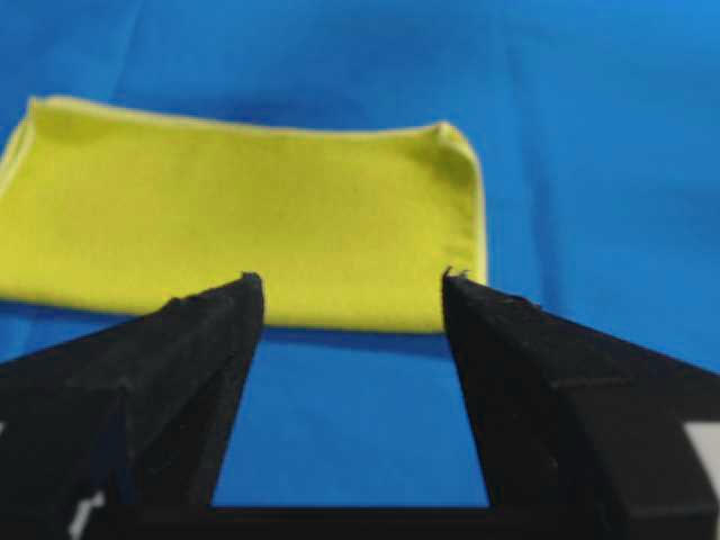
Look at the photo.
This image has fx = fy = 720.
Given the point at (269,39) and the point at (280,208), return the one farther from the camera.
the point at (269,39)

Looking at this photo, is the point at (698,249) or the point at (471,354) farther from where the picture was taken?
the point at (698,249)

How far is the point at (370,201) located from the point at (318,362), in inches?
4.1 inches

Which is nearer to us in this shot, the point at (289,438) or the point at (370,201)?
the point at (289,438)

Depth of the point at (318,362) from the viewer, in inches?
14.5 inches

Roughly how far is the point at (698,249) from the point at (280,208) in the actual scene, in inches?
9.3 inches

